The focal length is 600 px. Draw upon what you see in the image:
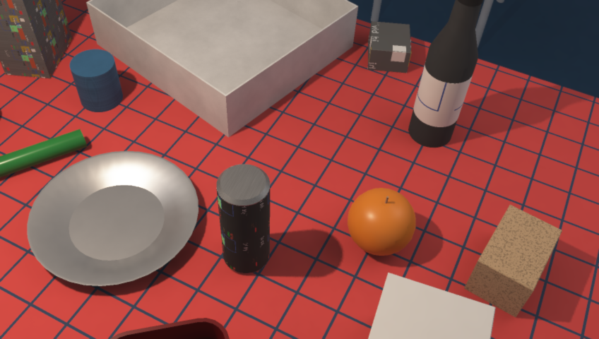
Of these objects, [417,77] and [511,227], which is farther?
[417,77]

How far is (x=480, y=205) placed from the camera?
0.756 metres

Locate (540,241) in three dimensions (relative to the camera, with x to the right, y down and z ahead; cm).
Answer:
(26.0, 7.8, 65.1)

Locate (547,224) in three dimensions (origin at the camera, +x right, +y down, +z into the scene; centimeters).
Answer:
(27.4, 6.1, 66.7)

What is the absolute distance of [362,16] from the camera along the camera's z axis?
7.467 feet

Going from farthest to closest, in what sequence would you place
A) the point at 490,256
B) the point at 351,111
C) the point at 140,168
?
1. the point at 351,111
2. the point at 140,168
3. the point at 490,256

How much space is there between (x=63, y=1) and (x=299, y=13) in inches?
15.41

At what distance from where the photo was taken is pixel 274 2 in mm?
1017

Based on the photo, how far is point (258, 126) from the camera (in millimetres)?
829

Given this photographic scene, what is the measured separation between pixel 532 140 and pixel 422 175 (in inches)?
6.98

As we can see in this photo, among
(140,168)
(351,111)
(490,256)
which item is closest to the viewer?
(490,256)

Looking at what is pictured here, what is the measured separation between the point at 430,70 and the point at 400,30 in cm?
20.8

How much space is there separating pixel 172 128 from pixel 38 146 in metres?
0.169

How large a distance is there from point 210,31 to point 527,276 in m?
0.603

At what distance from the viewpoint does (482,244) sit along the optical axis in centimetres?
71.8

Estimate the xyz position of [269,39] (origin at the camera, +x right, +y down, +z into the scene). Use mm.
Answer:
(-47, -204, 950)

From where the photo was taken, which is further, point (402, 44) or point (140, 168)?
point (402, 44)

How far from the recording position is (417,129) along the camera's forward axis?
80.8 centimetres

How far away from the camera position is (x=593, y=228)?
0.740 meters

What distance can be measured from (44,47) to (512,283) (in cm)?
68.4

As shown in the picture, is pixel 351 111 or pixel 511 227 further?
pixel 351 111

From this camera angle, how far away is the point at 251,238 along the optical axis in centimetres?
62.2

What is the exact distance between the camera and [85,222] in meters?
0.709
